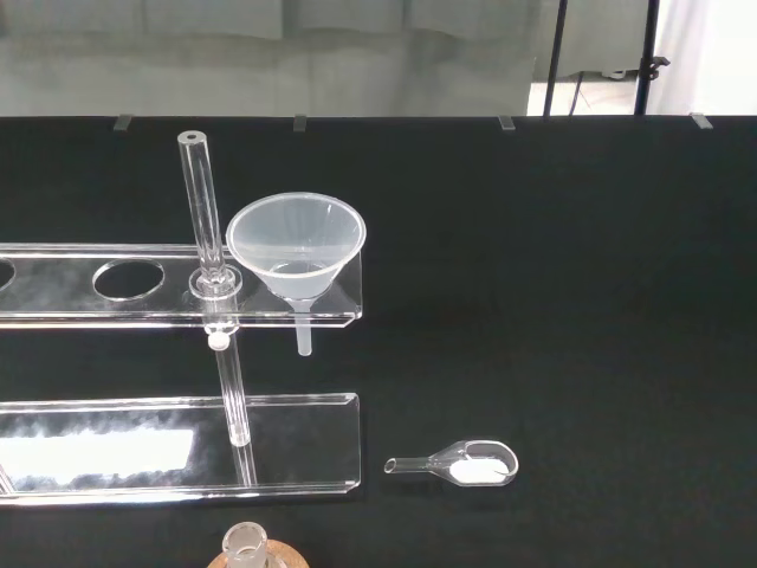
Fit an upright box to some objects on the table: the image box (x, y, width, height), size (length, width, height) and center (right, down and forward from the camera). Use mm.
glass weighing scoop: [384, 440, 134, 46]; [104, 29, 15]; [58, 145, 579] mm

